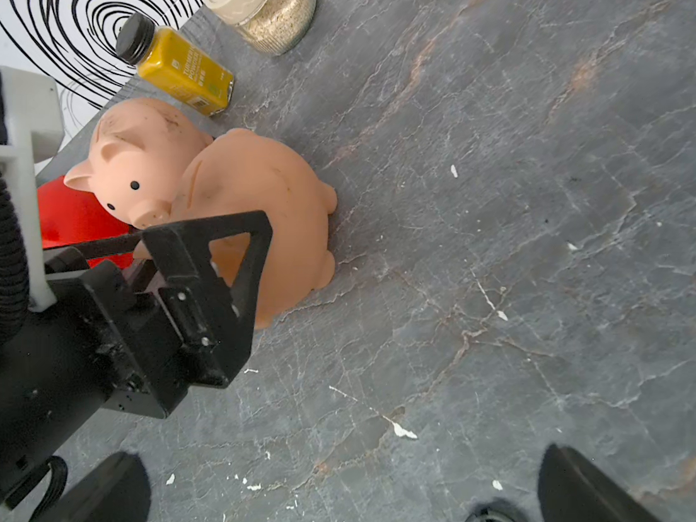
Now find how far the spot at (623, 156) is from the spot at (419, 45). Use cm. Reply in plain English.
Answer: Straight-line distance, the spot at (419, 45) to the spot at (623, 156): 16.2 cm.
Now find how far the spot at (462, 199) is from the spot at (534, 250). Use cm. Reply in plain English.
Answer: Straight-line distance, the spot at (534, 250) to the spot at (462, 199): 5.3 cm.
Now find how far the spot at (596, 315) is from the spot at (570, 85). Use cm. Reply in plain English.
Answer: Straight-line distance, the spot at (570, 85) to the spot at (596, 315): 12.1 cm.
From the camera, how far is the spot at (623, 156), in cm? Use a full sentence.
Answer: From the viewpoint of this photo, the spot at (623, 156) is 21.5 cm away.
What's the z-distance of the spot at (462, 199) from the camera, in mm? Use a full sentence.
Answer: The estimated depth of the spot at (462, 199) from the camera is 262 mm.
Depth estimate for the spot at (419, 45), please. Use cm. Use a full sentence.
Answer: The spot at (419, 45) sits 30.8 cm from the camera.
